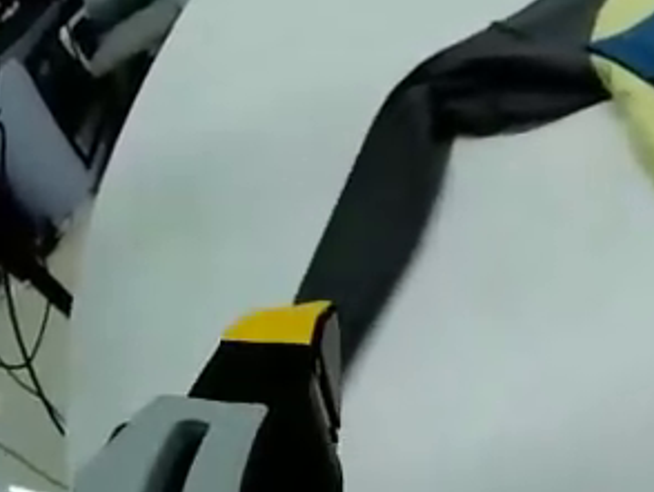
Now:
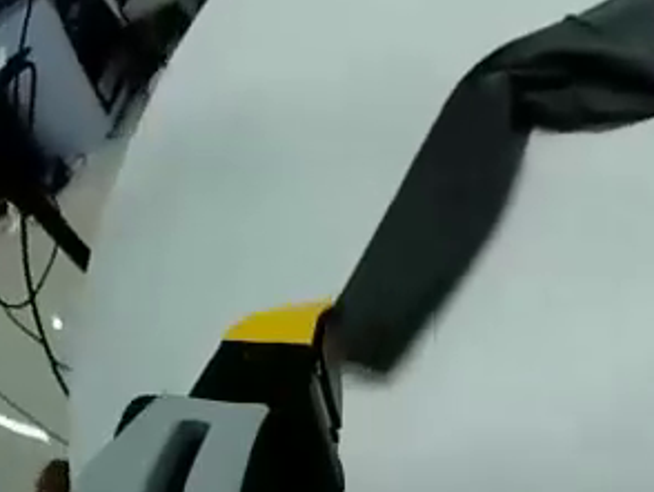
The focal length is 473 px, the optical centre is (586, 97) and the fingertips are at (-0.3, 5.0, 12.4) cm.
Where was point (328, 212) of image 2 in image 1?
[274, 236]
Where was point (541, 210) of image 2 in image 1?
[467, 219]
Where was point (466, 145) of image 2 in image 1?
[392, 161]
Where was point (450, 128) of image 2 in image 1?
[377, 144]
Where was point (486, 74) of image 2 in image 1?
[409, 88]
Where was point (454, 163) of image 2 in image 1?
[382, 179]
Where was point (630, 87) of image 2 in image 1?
[550, 86]
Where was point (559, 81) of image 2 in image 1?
[478, 88]
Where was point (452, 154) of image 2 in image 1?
[380, 171]
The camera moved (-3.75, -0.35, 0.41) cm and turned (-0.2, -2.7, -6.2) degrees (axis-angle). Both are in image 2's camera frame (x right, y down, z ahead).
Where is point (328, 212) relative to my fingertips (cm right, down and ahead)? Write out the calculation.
Same point in image 1: (274, 236)
Lens distortion: too large to triangulate
Depth ~ 23.6 cm
Right of the camera ~ -14.8 cm
Down from the camera ~ 6.6 cm
Offset = (right, down, depth) - fingertips = (-14.8, 6.6, 23.6) - (-0.3, 5.0, 12.4) = (-14.5, 1.6, 11.2) cm
Between the fingers? no
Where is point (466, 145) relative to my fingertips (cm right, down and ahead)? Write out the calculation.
Same point in image 1: (392, 161)
Lens distortion: too large to triangulate
Depth ~ 27.2 cm
Right of the camera ~ -7.1 cm
Down from the camera ~ 2.9 cm
Offset = (right, down, depth) - fingertips = (-7.1, 2.9, 27.2) - (-0.3, 5.0, 12.4) = (-6.8, -2.1, 14.8) cm
Between the fingers? no
